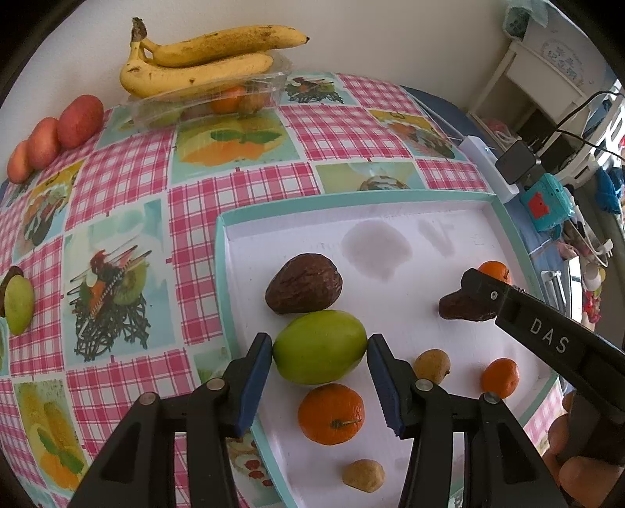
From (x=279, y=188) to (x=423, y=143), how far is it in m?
0.208

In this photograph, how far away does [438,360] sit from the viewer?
0.440 ft

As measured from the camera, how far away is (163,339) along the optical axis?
0.129 m

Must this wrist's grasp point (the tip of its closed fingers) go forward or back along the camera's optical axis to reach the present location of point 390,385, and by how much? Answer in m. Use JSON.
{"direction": "back", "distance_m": 0.053}

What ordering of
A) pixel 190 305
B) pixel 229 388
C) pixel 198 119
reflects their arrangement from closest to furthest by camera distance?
1. pixel 229 388
2. pixel 190 305
3. pixel 198 119

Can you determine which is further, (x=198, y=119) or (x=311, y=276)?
(x=198, y=119)

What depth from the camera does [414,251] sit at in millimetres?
187

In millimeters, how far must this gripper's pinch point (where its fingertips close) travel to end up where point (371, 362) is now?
36

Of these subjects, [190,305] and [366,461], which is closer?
[366,461]

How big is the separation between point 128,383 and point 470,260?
0.302 metres

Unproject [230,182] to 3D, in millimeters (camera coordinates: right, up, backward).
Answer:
(-69, 74, -174)

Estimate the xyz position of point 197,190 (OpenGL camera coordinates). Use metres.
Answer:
(-0.095, 0.067, -0.166)

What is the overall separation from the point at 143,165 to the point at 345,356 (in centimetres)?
23.4

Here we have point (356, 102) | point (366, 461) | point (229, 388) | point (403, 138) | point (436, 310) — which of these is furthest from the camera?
point (356, 102)

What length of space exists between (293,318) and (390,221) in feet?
0.379

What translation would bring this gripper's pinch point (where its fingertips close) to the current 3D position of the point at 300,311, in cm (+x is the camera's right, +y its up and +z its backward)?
(-0.9, 1.4, -0.4)

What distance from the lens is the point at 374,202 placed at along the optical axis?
175 millimetres

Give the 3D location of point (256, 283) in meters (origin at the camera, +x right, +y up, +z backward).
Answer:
(-0.039, -0.005, -0.152)

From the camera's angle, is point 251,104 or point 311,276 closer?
point 311,276

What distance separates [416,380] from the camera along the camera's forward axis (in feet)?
0.253

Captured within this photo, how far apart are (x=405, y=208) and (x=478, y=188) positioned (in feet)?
0.511

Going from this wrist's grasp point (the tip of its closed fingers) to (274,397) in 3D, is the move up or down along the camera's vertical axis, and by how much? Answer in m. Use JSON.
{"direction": "down", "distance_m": 0.039}

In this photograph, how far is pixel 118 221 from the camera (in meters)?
0.145

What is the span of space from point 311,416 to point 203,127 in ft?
0.886

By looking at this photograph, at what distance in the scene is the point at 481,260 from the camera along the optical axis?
0.204 m

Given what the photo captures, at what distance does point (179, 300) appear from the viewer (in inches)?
5.52

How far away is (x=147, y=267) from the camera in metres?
0.142
